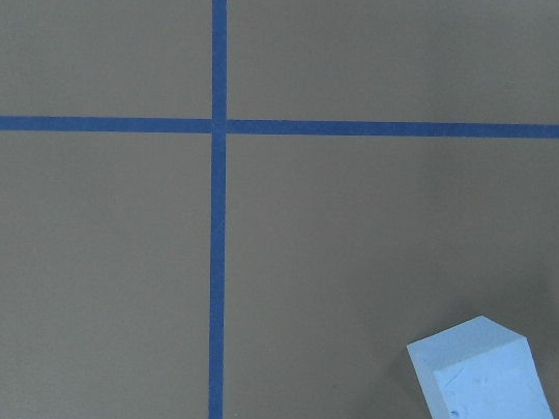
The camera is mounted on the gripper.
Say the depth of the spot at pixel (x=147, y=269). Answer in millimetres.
331mm or so.
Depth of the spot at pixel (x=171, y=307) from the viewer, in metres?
It's about 0.332m away.
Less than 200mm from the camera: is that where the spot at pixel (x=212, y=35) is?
Nope
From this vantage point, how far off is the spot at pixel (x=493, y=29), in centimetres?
Somewhere near 34.1cm.
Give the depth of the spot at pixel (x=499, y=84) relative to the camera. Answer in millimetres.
That's 340mm.
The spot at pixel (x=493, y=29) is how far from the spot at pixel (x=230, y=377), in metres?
Just about 0.308m.
